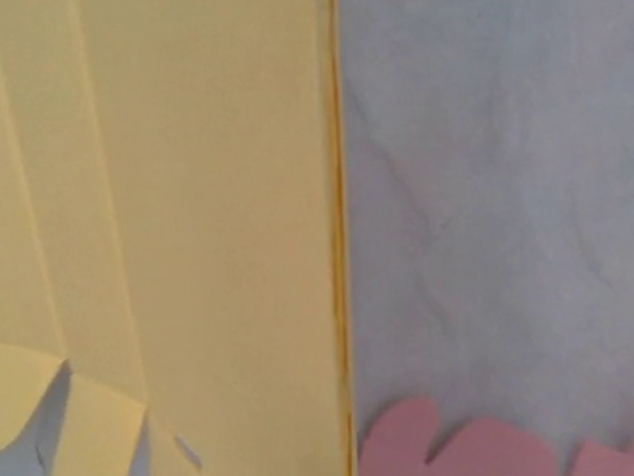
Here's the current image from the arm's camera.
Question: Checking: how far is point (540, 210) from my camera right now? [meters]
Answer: Approximately 0.456 m.

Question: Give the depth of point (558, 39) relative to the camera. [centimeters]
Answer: Maybe 50.0 cm.

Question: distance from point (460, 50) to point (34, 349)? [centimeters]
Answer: roughly 33.6 cm

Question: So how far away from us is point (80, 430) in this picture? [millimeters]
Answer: About 222 mm.

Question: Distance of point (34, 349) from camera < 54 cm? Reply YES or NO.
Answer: YES

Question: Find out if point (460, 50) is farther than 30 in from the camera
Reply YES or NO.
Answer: NO

